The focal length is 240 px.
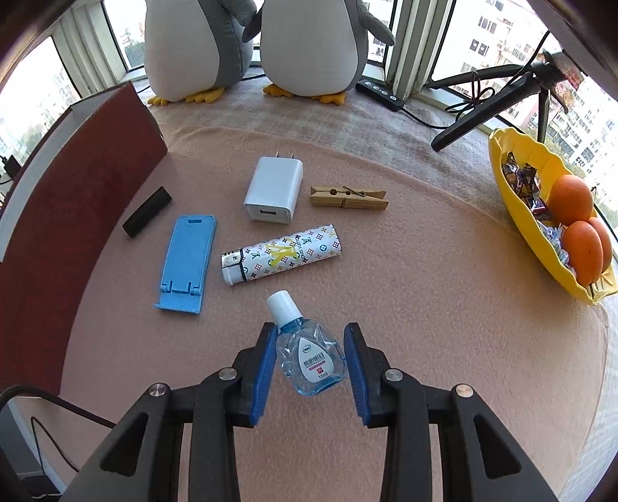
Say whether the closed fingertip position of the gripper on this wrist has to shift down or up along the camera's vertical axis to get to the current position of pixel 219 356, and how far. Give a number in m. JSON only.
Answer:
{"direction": "down", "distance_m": 0.023}

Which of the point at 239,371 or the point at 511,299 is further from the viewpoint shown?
the point at 511,299

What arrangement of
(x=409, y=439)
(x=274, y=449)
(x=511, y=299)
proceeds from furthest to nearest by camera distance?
(x=511, y=299) > (x=274, y=449) > (x=409, y=439)

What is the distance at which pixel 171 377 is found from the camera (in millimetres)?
137

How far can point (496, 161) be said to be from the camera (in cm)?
14.7

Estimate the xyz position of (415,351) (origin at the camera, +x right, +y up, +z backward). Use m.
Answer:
(0.072, -0.057, -0.146)

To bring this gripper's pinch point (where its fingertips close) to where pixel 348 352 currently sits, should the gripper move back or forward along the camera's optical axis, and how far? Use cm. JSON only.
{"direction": "back", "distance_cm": 2.9}

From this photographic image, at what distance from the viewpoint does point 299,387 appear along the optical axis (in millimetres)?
108

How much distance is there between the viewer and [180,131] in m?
0.221

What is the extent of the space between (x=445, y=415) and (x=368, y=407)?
0.095 feet

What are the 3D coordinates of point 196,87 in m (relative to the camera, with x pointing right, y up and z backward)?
(-0.157, 0.249, -0.228)

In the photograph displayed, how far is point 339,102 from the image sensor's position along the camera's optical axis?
0.762ft

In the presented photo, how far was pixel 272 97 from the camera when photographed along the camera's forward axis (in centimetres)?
24.3

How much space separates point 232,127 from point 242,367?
0.812 ft

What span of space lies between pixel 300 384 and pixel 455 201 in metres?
0.203

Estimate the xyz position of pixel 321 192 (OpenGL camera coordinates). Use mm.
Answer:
(8, 57, -174)

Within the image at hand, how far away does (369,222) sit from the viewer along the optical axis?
0.179 metres

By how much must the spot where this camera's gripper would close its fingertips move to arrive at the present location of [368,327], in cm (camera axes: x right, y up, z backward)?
(3.8, -0.3, -2.3)

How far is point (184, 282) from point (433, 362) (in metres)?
0.187

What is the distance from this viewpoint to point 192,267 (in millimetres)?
160

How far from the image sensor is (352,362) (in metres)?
0.093

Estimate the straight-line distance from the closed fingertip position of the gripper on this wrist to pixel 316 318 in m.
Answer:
0.025

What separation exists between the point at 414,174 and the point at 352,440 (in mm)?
228

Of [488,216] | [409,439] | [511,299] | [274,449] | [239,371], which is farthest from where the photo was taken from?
[488,216]

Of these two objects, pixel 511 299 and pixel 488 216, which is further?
pixel 488 216

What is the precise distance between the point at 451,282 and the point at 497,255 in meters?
0.069

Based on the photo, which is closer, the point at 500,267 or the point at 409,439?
the point at 409,439
